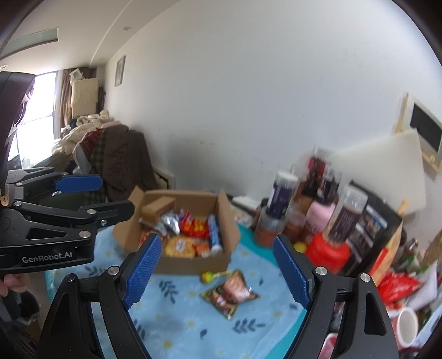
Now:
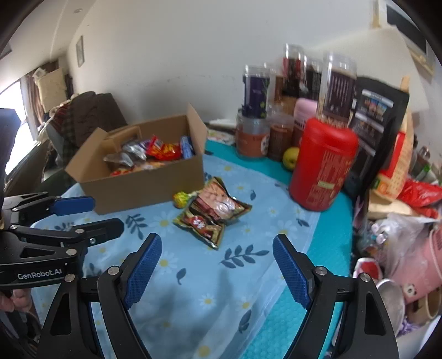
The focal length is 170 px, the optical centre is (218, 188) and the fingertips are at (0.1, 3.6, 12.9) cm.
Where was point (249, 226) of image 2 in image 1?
[255, 306]
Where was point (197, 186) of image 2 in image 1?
[221, 270]
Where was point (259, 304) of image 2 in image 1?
[254, 357]
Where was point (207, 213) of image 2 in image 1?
[229, 297]
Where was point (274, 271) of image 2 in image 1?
[267, 338]
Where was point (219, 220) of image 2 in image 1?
[236, 302]
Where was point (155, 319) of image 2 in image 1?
out of view
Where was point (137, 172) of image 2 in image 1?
[177, 256]
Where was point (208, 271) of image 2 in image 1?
[222, 333]
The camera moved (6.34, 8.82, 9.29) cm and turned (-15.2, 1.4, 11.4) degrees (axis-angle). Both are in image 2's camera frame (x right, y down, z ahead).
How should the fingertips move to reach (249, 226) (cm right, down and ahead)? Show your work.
Same point in image 1: (255, 306)
Lens distortion: too large to triangulate
Depth by eye ≈ 26.2 cm
Right of the camera ≈ 5.0 cm
Down from the camera ≈ 6.1 cm
From the fingertips = (right, down, depth) - fingertips = (5.0, 6.1, 26.2) - (0.1, 3.6, 12.9) = (4.9, 2.5, 13.3) cm
Between the fingers? no
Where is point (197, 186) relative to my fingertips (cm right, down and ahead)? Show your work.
Same point in image 1: (221, 270)
Lens distortion: too large to triangulate
Depth by eye ≈ 30.4 cm
Right of the camera = (x - centre x) × depth / focal length = (197 - 218) × 30.4 / 170 = -3.8 cm
Down from the camera = (y - centre y) × depth / focal length = (186 - 188) × 30.4 / 170 = -0.4 cm
From the fingertips = (right, down, depth) - fingertips = (-3.8, -0.4, 30.4) - (0.1, 3.6, 12.9) = (-3.9, -4.0, 17.5) cm
Between the fingers? no
